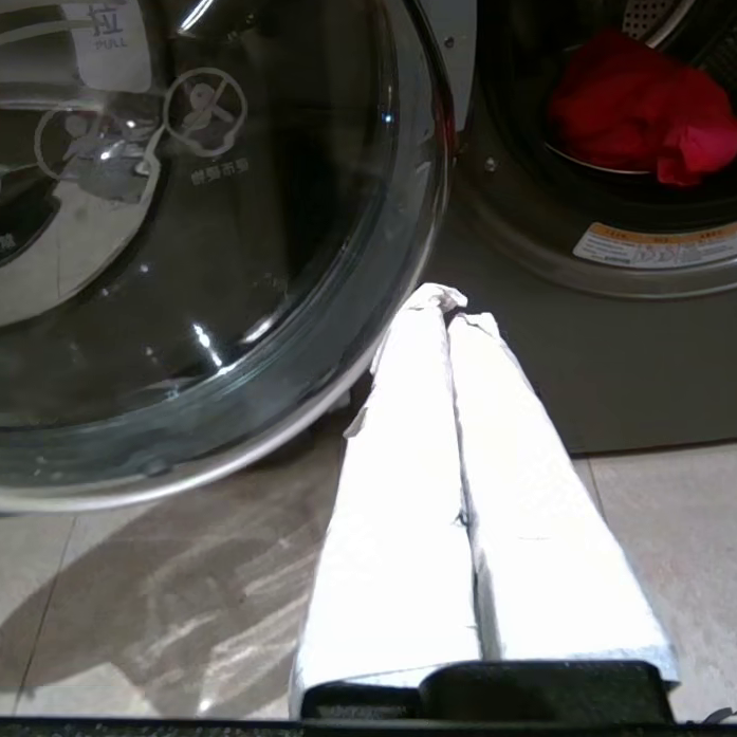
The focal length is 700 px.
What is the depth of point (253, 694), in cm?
71.4
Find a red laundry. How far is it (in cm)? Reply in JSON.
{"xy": [638, 111], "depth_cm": 73.9}
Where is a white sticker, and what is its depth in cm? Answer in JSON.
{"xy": [614, 246], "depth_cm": 69.9}
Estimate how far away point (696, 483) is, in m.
0.880
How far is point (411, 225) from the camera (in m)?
0.501
